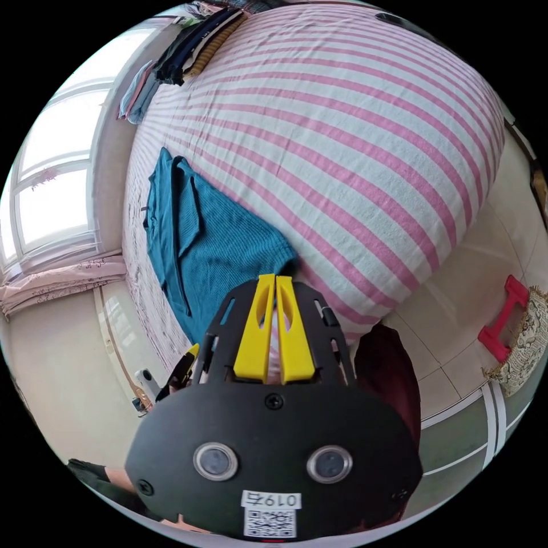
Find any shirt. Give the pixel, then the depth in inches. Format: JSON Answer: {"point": [224, 246], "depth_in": 10.4}
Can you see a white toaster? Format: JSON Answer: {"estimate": false}
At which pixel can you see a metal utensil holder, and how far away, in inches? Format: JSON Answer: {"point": null, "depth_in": null}
